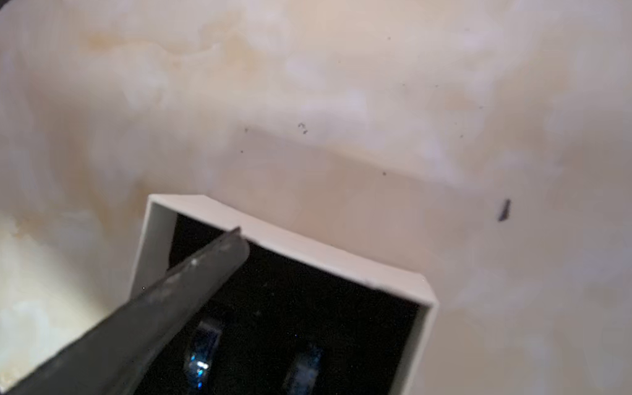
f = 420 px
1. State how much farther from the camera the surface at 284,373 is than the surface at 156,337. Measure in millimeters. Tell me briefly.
Close to 39mm.
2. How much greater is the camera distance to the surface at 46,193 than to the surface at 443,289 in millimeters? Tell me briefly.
Around 23mm deeper.
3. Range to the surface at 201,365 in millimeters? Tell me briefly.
112mm from the camera.
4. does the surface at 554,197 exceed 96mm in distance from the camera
Yes
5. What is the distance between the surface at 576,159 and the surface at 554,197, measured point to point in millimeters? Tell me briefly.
The distance is about 10mm.
